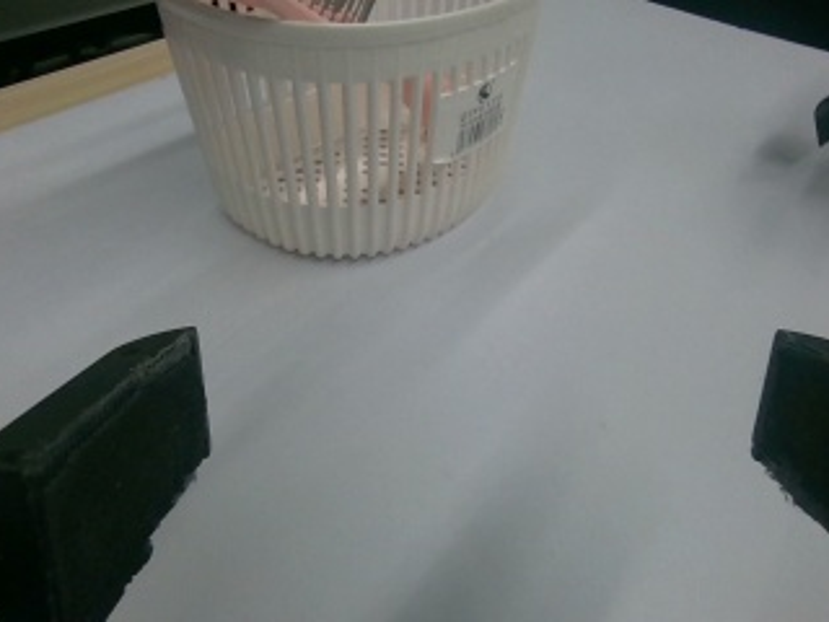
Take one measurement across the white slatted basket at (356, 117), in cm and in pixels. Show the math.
Physical size ≈ 13.1 cm
Edge pixels: (198, 128), (511, 128)
Size in pixels = 511 − 198 = 313 px
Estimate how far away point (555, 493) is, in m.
0.18
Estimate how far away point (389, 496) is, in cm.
17.9
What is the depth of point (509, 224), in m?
0.28
